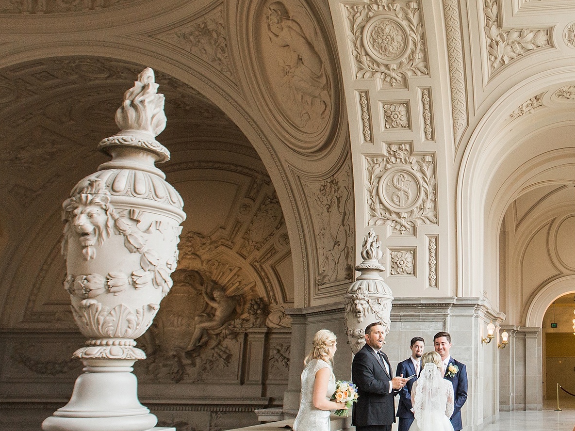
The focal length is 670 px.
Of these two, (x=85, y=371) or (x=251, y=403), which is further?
(x=251, y=403)

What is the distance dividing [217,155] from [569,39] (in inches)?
433

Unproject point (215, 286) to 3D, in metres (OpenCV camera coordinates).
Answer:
(-1.94, 1.99, 19.19)

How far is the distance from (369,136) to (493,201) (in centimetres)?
525

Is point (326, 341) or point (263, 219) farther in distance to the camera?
point (263, 219)

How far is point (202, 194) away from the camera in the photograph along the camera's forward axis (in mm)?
20005

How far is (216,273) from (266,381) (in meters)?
3.34

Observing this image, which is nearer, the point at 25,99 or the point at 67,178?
the point at 25,99

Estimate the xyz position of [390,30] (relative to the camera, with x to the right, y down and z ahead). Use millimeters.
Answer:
(1806, -3204, 11581)

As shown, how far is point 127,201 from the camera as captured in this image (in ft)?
13.0

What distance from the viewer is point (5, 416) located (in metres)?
19.8

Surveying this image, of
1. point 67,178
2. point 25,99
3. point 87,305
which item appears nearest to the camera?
point 87,305

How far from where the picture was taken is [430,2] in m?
11.2

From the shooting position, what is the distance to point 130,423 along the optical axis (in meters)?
4.00

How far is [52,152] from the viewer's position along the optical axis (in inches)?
771

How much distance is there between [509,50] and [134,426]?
1020 centimetres

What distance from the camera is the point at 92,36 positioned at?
15.5m

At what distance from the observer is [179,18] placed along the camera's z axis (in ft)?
48.1

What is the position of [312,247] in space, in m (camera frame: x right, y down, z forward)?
(0.57, 0.69, 14.53)

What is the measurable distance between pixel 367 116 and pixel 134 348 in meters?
8.83

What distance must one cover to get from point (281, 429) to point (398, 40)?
8.31m

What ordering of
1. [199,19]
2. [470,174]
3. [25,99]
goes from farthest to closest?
[25,99] > [199,19] > [470,174]

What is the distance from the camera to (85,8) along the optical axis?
1551 centimetres
